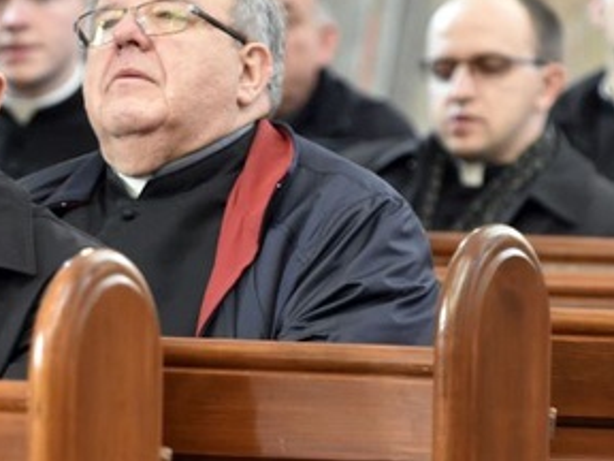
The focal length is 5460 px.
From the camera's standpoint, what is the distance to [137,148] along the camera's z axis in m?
7.19

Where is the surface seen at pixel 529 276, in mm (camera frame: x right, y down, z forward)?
(223, 46, 5478)

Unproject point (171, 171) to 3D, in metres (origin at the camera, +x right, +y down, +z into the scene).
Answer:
(-0.18, -0.08, 7.19)

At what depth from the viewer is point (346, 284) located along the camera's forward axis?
6859mm

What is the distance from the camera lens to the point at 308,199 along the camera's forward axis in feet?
23.3

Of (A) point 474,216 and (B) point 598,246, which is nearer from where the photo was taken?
(B) point 598,246

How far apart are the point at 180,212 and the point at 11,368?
3.62 ft

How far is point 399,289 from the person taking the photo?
272 inches

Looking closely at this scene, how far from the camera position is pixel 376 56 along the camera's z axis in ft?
54.6

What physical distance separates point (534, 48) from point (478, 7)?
0.45 ft

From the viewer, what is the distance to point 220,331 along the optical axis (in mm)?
6989

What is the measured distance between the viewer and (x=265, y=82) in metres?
7.40

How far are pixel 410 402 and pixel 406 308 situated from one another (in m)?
1.37

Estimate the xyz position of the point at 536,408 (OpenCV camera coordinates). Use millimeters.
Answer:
(232, 180, 5528)

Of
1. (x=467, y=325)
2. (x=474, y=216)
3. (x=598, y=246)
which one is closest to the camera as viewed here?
(x=467, y=325)

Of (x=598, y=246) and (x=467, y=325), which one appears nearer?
(x=467, y=325)

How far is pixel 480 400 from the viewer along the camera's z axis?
17.6 ft

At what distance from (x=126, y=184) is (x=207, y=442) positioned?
1705 mm

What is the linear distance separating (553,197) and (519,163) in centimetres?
24

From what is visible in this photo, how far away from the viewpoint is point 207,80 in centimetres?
721

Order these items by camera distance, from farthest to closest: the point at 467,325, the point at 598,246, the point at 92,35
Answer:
1. the point at 598,246
2. the point at 92,35
3. the point at 467,325

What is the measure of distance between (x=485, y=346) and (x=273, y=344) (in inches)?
12.8

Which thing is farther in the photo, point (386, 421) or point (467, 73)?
point (467, 73)
